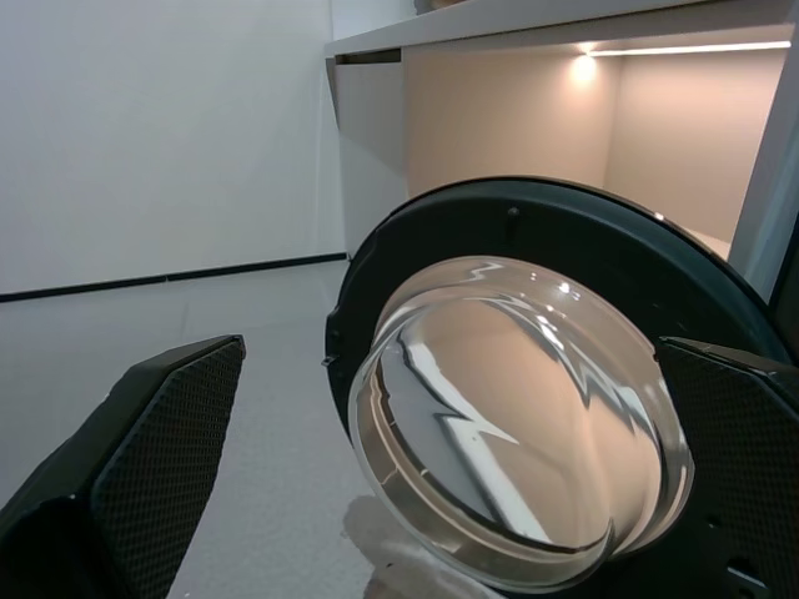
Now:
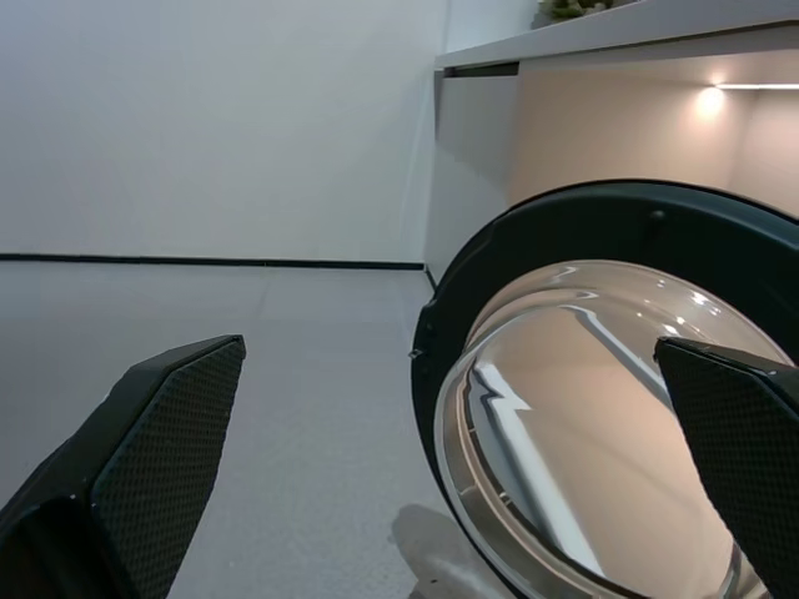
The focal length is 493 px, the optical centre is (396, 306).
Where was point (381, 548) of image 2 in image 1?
[335, 545]
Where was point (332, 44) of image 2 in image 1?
[213, 42]
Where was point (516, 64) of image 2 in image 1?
[398, 50]
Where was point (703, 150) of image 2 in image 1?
[584, 114]
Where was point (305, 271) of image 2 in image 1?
[225, 278]
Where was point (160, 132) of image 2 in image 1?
[40, 156]
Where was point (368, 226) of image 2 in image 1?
[283, 224]
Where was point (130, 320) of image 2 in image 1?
[42, 360]
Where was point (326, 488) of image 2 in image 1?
[274, 497]
